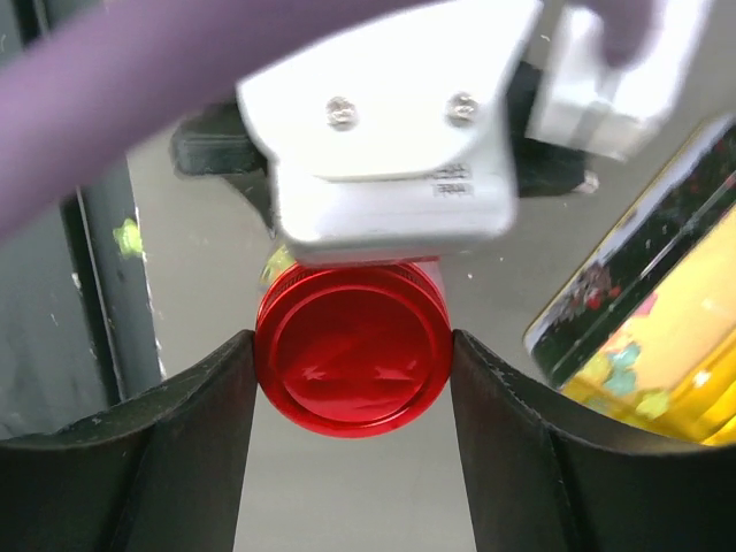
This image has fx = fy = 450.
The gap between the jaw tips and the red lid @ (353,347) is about 10 mm.
